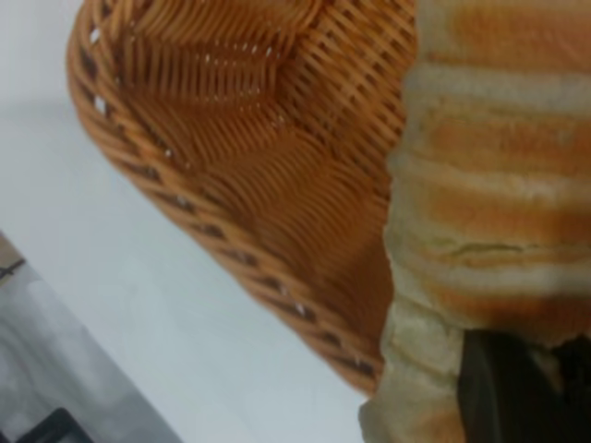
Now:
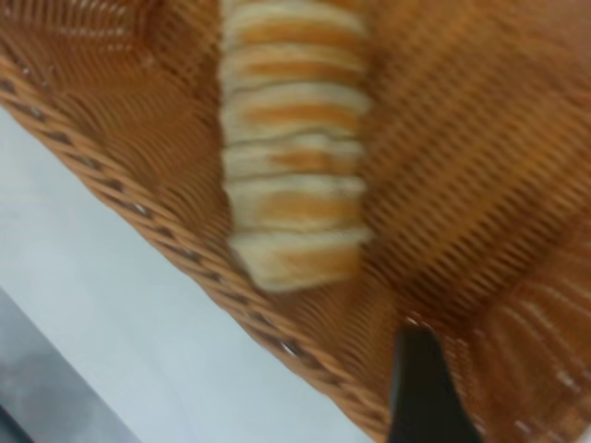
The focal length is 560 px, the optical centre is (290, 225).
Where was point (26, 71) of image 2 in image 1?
[168, 153]
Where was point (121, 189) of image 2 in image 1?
[278, 287]
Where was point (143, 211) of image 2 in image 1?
[302, 308]
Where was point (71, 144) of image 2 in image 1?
[224, 238]
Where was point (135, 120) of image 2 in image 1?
[279, 194]
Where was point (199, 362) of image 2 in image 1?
out of view
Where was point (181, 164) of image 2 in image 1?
[332, 242]
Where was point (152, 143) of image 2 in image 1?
[300, 221]
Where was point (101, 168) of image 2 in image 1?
[256, 263]
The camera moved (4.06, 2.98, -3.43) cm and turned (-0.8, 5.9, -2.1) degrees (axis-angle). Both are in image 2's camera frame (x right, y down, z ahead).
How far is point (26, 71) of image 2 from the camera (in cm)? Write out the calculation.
Same point in image 1: (168, 153)
Lens distortion: small
Corrected for the turn = (168, 153) rotated by (0.8, -5.9, 2.1) degrees = (109, 137)
Disparity in x = 109 - 26 = 83 px
Pixels from centre = 109 - 290 = -181 px
Depth = (focal length * move right - pixels from centre * move ahead) / disparity = (560 * 4.06 - (-181) * (-3.43)) / 83 = (2273.6 - 620.83) / 83 = 1652.77 / 83 = 19.9 cm
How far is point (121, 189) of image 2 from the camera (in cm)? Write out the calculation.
Same point in image 1: (278, 287)
Lens distortion: small
Corrected for the turn = (278, 287) rotated by (0.8, -5.9, 2.1) degrees = (218, 278)
Disparity in x = 218 - 121 = 97 px
Pixels from centre = 218 - 290 = -72 px
Depth = (focal length * move right - pixels from centre * move ahead) / disparity = (560 * 4.06 - (-72) * (-3.43)) / 97 = (2273.6 - 246.96) / 97 = 2026.64 / 97 = 20.9 cm
